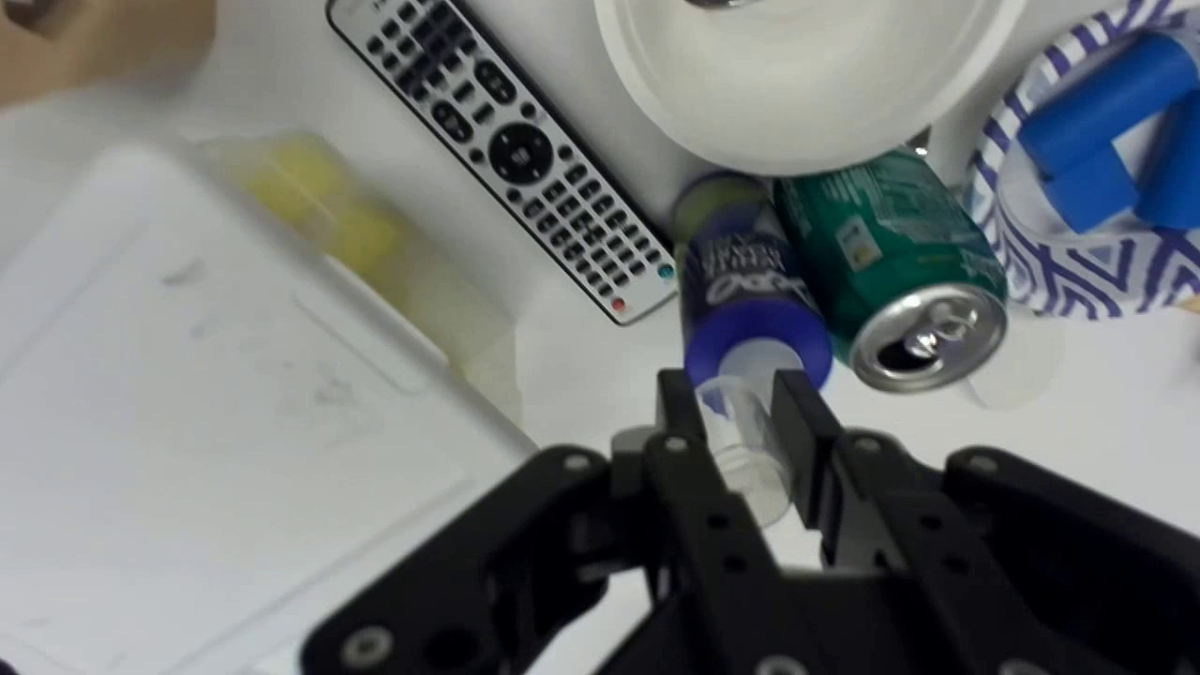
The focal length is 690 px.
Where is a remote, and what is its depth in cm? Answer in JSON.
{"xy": [520, 154], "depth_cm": 31.1}
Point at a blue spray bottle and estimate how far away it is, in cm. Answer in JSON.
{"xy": [741, 273], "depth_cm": 24.1}
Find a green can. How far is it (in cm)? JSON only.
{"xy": [882, 225], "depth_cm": 25.0}
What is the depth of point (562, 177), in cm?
31.8
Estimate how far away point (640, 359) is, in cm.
39.2
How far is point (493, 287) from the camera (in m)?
0.37
